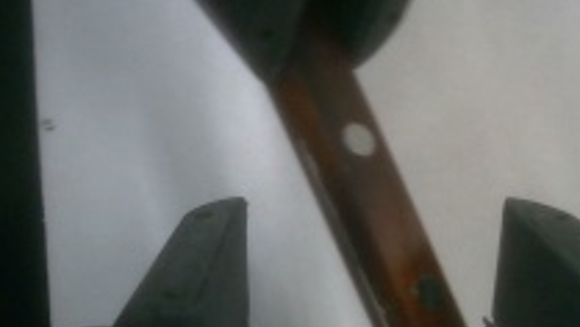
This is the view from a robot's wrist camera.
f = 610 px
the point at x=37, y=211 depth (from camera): 5.2 inches
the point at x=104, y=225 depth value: 5.3 inches
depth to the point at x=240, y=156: 5.9 inches
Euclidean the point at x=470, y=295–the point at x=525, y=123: 2.3 inches
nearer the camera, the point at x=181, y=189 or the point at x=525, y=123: The point at x=181, y=189
